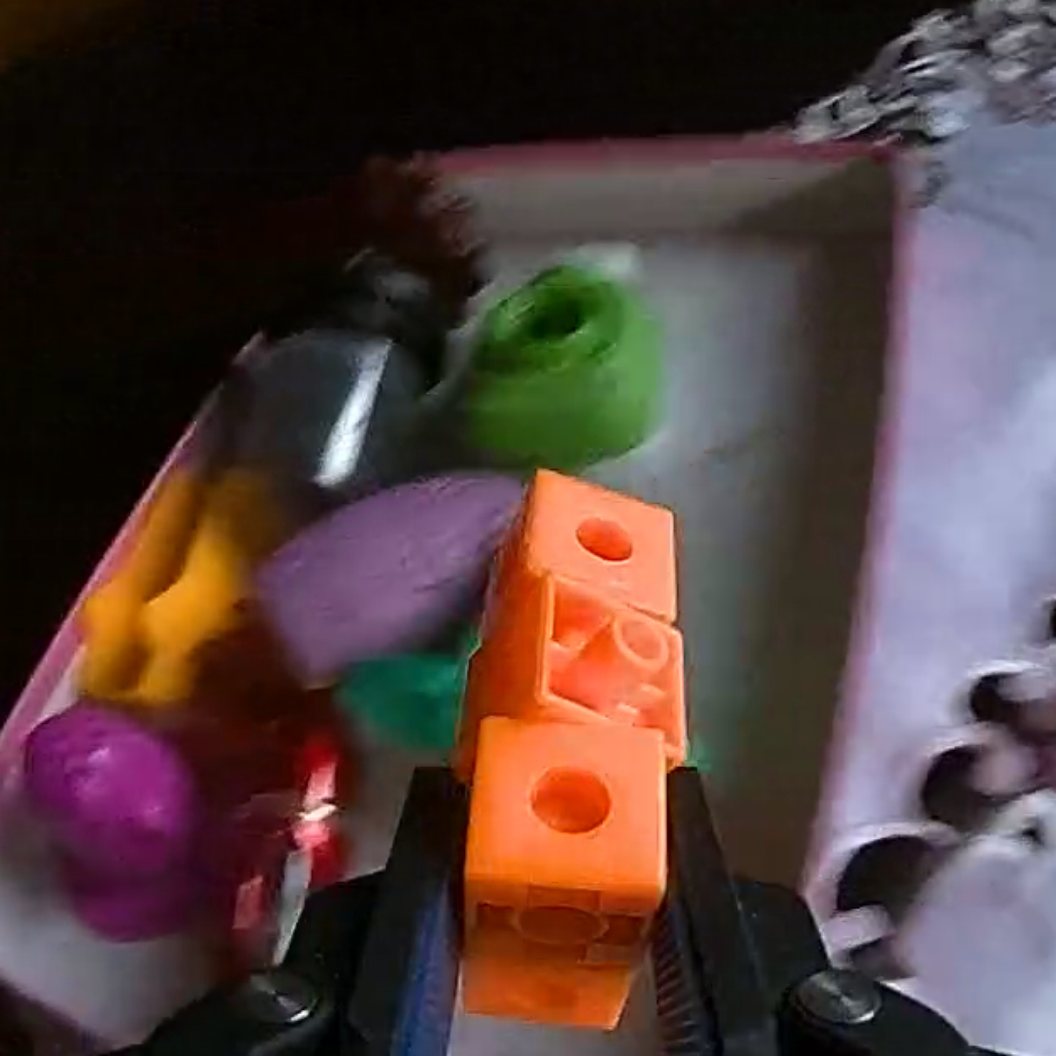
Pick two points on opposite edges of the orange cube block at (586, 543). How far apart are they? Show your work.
True size ≈ 2.1 cm
Edges: (516, 532), (676, 557)
Apparent size = √((676 - 516)² + (557 - 532)²) = 162 px
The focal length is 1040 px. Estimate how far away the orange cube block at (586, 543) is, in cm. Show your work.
Distance from the camera = focal length × true size / apparent size = 1040 × 2.1 / 162 = 13.5 cm
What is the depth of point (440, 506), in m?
0.238
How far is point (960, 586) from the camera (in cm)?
23.3
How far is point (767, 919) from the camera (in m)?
0.090
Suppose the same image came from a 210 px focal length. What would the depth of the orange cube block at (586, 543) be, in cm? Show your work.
Distance from the camera = focal length × true size / apparent size = 210 × 2.1 / 162 = 2.7 cm
